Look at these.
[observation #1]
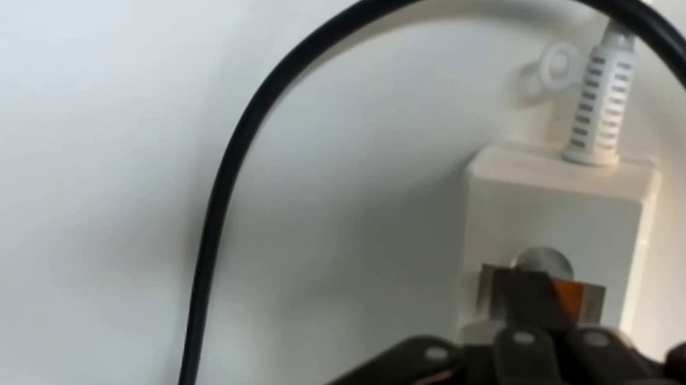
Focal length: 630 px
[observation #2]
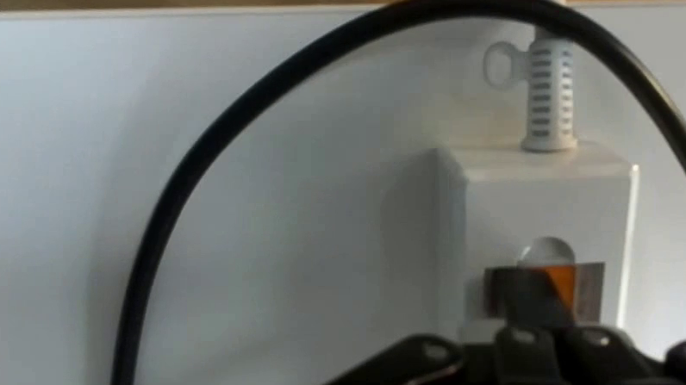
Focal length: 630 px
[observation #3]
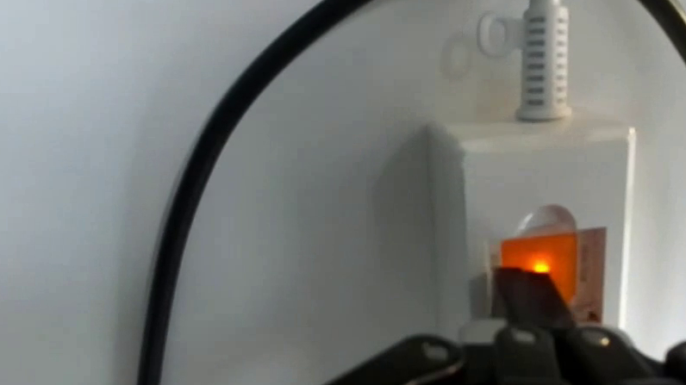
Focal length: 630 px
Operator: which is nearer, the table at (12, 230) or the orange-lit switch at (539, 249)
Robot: The orange-lit switch.
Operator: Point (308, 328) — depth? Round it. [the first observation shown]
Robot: 25 cm.
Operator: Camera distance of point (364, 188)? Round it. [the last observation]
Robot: 19 cm.
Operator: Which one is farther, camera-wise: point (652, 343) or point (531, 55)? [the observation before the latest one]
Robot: Point (652, 343).
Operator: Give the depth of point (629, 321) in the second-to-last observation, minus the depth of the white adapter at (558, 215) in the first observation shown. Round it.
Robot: 4 cm.
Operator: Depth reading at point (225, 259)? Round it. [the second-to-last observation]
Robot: 20 cm.
